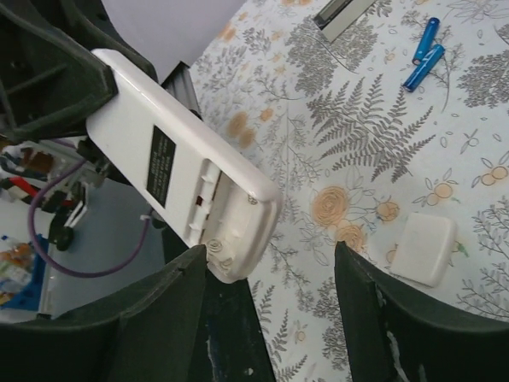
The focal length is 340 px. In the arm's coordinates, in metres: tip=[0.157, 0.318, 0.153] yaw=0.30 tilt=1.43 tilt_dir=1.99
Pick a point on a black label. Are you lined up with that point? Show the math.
Black label: pixel (162, 151)
Going straight down, the gripper lands at: (270, 251)
Offset right in the image ~ -0.020 m
Offset up in the image ~ 0.037 m
Image right, in the arm's axes = (cos(yaw), sin(yaw)) = (cos(0.30), sin(0.30)) = (0.955, 0.296)
Image up, in the arm's axes = (-sin(yaw), cos(yaw)) = (-0.296, 0.955)
Move = offset right * image right + offset up * image up = -0.020 * (0.955, 0.296) + 0.037 * (-0.296, 0.955) = (-0.030, 0.029) m
New position = tip + move = (0.157, 0.318) + (-0.030, 0.029) = (0.127, 0.347) m
Length of the move = sqrt((-0.030)**2 + 0.029**2) = 0.042 m
Lined up (within 0.02 m)? 0.042 >= 0.02, so no
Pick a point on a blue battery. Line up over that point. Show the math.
Blue battery: pixel (433, 55)
Going straight down, the gripper lands at: (270, 251)
Offset right in the image ~ 0.075 m
Offset up in the image ~ 0.196 m
Image right, in the arm's axes = (cos(yaw), sin(yaw)) = (cos(0.30), sin(0.30)) = (0.955, 0.296)
Image up, in the arm's axes = (-sin(yaw), cos(yaw)) = (-0.296, 0.955)
Move = offset right * image right + offset up * image up = 0.075 * (0.955, 0.296) + 0.196 * (-0.296, 0.955) = (0.014, 0.209) m
New position = tip + move = (0.157, 0.318) + (0.014, 0.209) = (0.171, 0.527) m
Length of the move = sqrt(0.014**2 + 0.209**2) = 0.209 m
Lined up before moving (within 0.02 m)? 0.209 >= 0.02, so no
